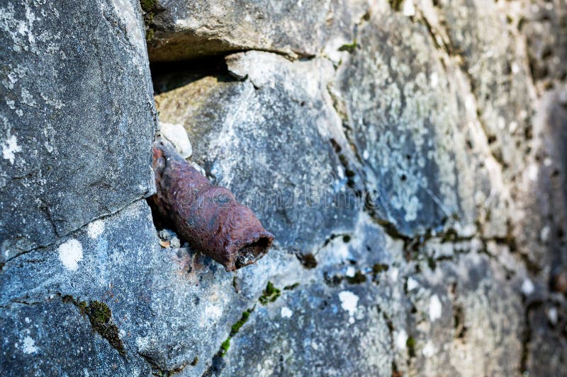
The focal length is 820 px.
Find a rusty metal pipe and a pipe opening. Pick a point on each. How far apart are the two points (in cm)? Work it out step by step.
Rusty metal pipe: at (205, 211), depth ≈ 76.2 cm
Pipe opening: at (252, 252), depth ≈ 77.0 cm
Gap across the image ≈ 5.8 cm
Depth gap = 77.0 − 76.2 = 0.8 cm
Distance = √(gap across the image² + depth gap²) = √(5.8² + 0.8²) = 5.9 cm
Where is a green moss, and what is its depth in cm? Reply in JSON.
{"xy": [100, 320], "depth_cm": 71.1}
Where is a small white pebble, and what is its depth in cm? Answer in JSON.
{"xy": [177, 138], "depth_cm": 82.8}
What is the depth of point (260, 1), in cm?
87.3
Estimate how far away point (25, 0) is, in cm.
63.8
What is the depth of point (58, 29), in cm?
66.3
